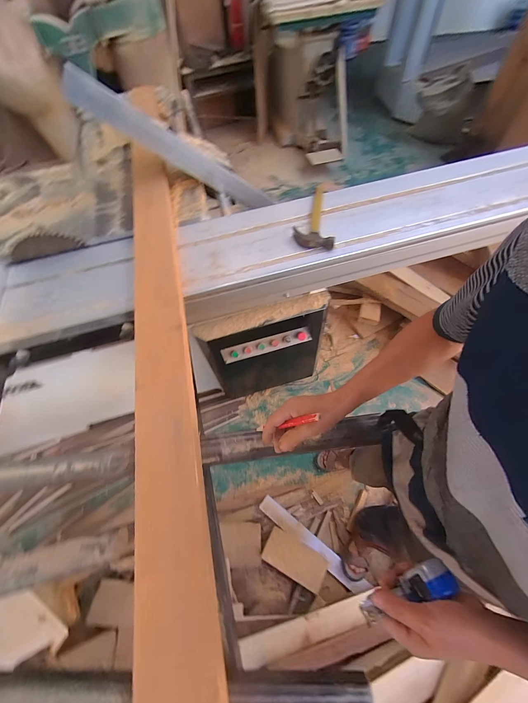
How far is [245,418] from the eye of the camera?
1.45 metres

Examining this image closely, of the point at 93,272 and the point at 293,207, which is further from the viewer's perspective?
the point at 293,207

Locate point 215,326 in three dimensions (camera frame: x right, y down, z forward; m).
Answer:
(-0.169, -0.089, 0.961)

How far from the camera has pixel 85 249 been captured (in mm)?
925

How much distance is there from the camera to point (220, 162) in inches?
41.27

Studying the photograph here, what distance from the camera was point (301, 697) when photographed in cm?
39.6

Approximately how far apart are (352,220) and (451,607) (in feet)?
3.16

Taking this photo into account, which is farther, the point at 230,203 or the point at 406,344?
the point at 230,203

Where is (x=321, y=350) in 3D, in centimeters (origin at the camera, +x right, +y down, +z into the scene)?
(33.5, -0.8, 157.5)

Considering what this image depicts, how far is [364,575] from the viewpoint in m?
1.05

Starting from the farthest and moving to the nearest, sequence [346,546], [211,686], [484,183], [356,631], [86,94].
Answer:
[346,546], [484,183], [356,631], [86,94], [211,686]

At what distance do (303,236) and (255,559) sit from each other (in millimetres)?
1221

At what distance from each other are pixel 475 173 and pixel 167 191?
3.788 feet

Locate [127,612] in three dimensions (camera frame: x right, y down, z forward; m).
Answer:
(-0.523, 1.001, 1.043)

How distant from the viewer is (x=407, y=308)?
4.986ft

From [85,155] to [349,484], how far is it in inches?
76.65

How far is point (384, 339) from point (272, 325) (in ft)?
3.17

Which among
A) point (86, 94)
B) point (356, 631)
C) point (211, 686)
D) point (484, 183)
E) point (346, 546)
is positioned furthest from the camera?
point (346, 546)

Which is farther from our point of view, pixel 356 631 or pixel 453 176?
pixel 453 176

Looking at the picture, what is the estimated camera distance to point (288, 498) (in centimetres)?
123.4

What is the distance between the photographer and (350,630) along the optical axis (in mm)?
883

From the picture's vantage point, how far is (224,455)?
0.57 meters

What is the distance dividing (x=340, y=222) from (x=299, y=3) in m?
2.07
